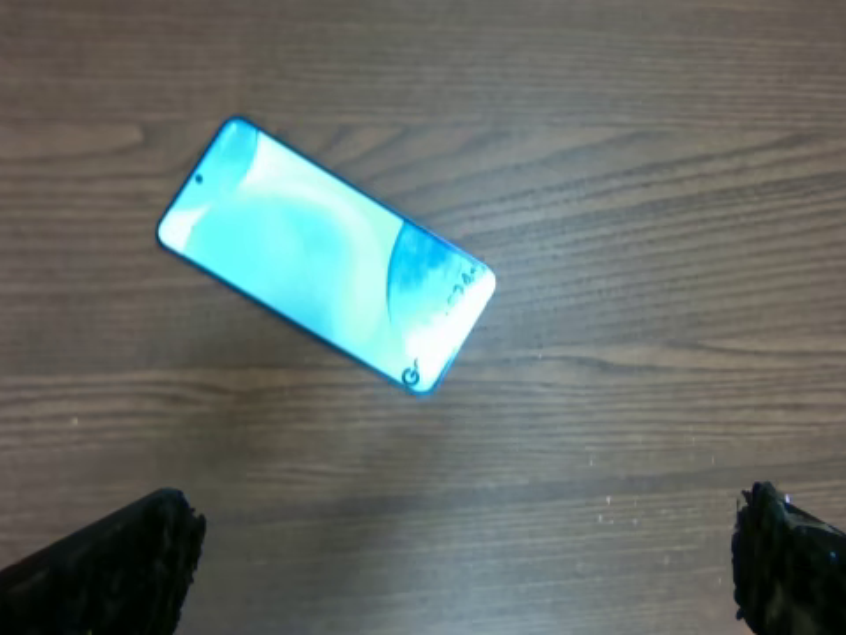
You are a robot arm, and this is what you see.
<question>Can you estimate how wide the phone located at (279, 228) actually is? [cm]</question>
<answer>About 7.2 cm</answer>
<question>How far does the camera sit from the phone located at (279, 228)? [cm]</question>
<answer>About 28.2 cm</answer>
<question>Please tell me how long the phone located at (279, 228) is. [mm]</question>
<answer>About 157 mm</answer>
